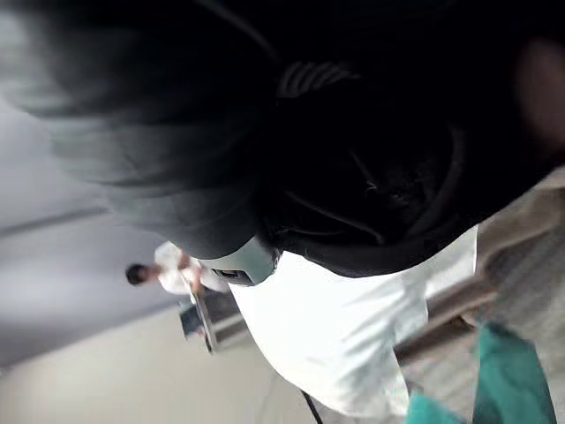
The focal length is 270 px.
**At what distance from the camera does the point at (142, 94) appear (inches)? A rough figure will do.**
3 in

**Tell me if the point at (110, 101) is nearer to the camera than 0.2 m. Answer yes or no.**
Yes

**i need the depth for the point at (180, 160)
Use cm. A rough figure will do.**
9 cm

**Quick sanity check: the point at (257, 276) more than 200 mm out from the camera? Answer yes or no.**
No

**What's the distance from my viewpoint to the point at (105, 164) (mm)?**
92 mm

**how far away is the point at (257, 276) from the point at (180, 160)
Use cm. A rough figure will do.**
5 cm

